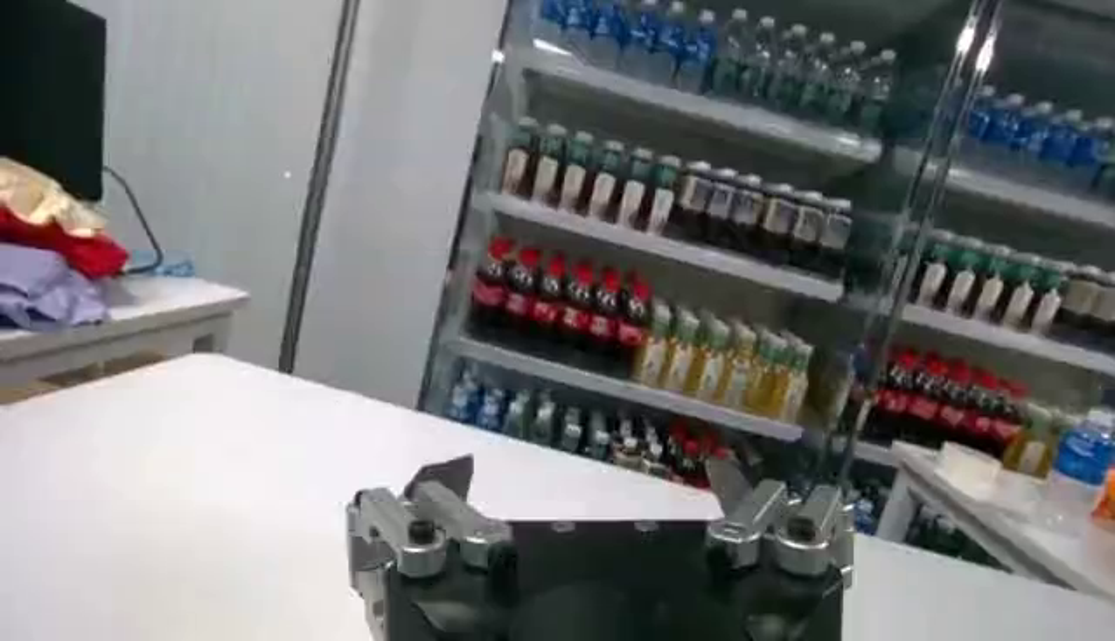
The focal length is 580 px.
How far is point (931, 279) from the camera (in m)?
1.402
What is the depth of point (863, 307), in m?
1.293
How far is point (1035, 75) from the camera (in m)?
1.477
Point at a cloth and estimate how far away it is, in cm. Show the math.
Position in the image: (53, 298)
Edge pixels: (54, 253), (54, 328)
Size in the image = 328 - 253 = 75 px
Physical size ≈ 9.5 cm
Distance = focal length * physical size / size in the image = 580 * 9.5 / 75 = 73.5 cm
